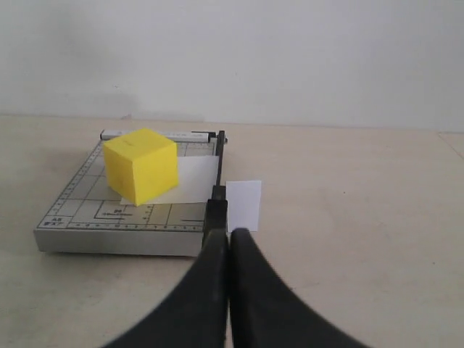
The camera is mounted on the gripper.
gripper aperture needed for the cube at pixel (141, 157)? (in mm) Probably around 89 mm.
